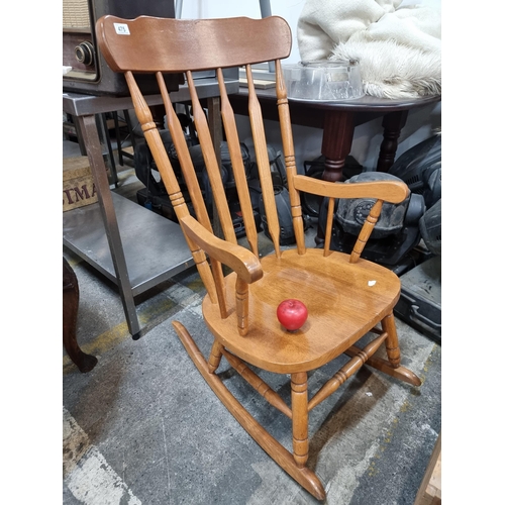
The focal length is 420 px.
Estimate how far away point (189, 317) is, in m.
1.492
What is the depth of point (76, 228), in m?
1.720
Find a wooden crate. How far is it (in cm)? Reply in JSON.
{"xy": [77, 183], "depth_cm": 186.9}
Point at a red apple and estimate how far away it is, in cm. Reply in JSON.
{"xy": [292, 314], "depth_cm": 89.8}
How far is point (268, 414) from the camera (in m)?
1.156
